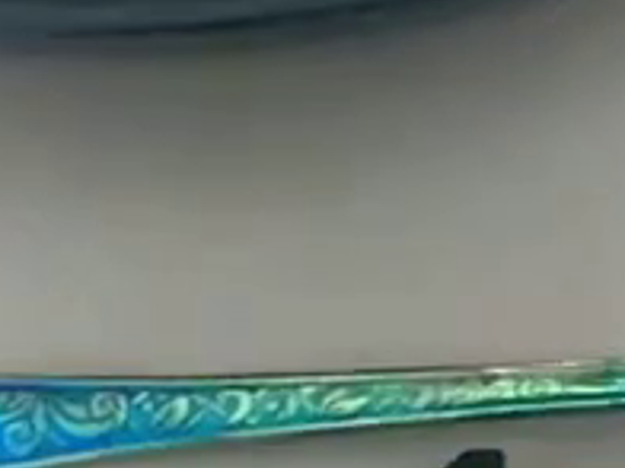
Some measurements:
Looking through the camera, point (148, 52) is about 0.136 metres away.
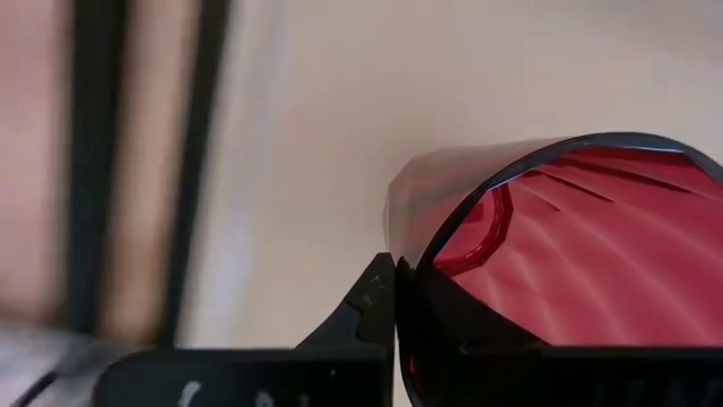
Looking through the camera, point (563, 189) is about 0.135 metres away.
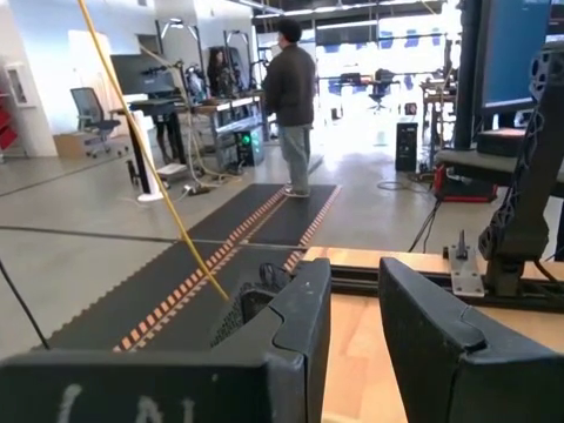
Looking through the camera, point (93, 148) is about 5.951 metres away.
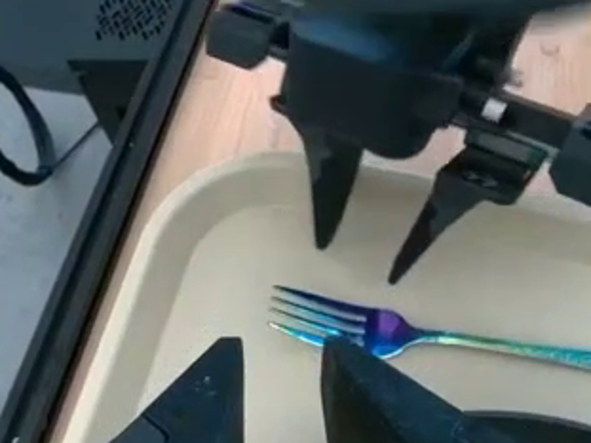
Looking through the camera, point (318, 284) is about 0.311 metres away.
